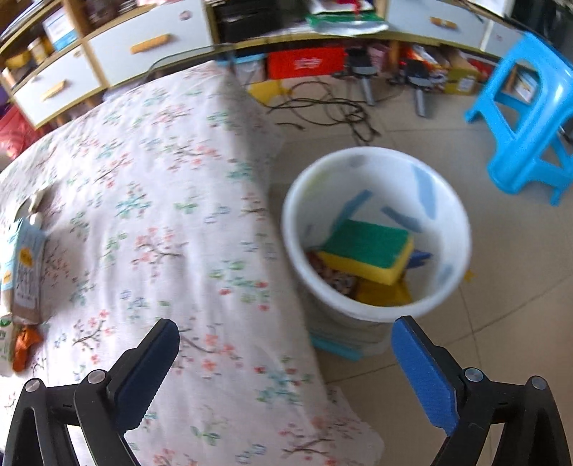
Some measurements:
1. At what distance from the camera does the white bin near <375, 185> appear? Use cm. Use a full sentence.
From the viewpoint of this photo, the white bin near <375, 185> is 29.9 cm away.
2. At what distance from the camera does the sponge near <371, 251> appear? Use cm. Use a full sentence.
From the viewpoint of this photo, the sponge near <371, 251> is 25.0 cm away.
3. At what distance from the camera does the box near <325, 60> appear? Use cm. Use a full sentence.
From the viewpoint of this photo, the box near <325, 60> is 70.9 cm away.
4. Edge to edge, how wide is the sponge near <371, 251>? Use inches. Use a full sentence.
In reality, the sponge near <371, 251> is 2.4 in wide.
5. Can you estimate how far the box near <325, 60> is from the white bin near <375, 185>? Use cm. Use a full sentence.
Going straight from the white bin near <375, 185> to the box near <325, 60> covers 70.2 cm.
